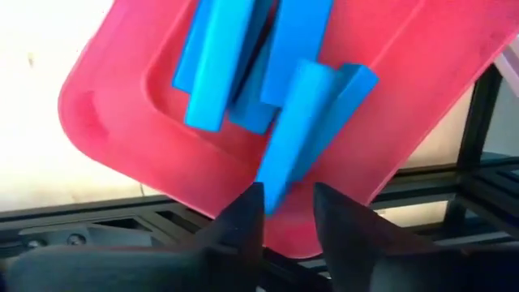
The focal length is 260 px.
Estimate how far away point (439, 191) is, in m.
0.19
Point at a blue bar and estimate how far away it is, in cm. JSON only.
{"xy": [358, 80], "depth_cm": 13.9}
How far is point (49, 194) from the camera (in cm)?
16.3
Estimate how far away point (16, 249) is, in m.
0.15
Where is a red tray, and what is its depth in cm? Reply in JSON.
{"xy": [427, 41], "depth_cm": 14.0}
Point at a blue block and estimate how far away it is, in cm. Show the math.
Pixel: (302, 21)
Opposite edges: (272, 44), (317, 56)
Size in pixels = √((317 − 272)² + (56 − 44)²) = 47 px
Actual size ≈ 2.2 cm
Depth = focal length × actual size / size in pixels = 260 × 2.2 / 47 = 12.2 cm
